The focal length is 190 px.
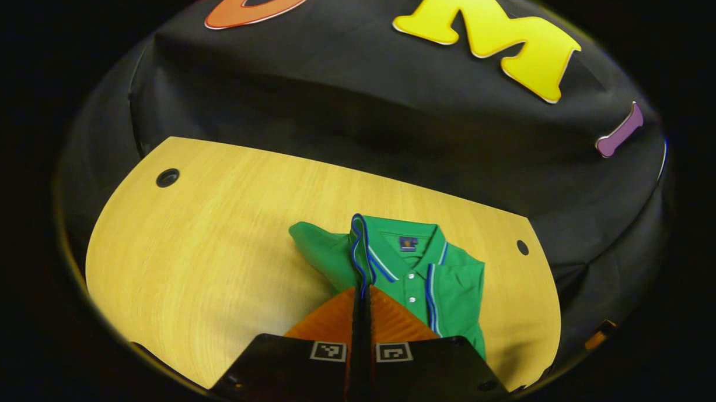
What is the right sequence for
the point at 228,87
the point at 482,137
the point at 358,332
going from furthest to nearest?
the point at 482,137, the point at 228,87, the point at 358,332

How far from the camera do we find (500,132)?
251 millimetres

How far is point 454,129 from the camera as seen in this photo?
0.261 metres

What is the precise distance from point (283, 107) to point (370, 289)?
286 millimetres

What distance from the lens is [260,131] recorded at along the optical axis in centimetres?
26.0

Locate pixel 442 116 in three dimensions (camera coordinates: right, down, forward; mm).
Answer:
(133, -152, 245)

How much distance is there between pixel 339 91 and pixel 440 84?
0.484 feet

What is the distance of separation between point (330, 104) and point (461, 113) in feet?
0.674

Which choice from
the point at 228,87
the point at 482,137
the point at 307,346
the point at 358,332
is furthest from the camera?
the point at 482,137

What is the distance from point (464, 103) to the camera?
222mm

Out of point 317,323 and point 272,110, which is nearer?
point 317,323

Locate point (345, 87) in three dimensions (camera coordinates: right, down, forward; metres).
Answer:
(-0.015, -0.180, 0.214)

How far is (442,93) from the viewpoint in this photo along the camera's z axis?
215mm

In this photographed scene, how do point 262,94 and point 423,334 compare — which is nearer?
point 423,334

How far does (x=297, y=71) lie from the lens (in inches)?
7.39

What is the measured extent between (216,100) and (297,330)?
1.177 feet

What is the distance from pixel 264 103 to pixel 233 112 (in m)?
0.062

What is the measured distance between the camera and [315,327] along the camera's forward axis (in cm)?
7.7

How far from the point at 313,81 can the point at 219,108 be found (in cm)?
16.9

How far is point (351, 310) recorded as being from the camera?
99 millimetres

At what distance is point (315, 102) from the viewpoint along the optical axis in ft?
0.757

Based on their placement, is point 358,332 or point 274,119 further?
point 274,119

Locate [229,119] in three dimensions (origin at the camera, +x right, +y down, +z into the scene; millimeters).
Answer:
(-213, -159, 231)
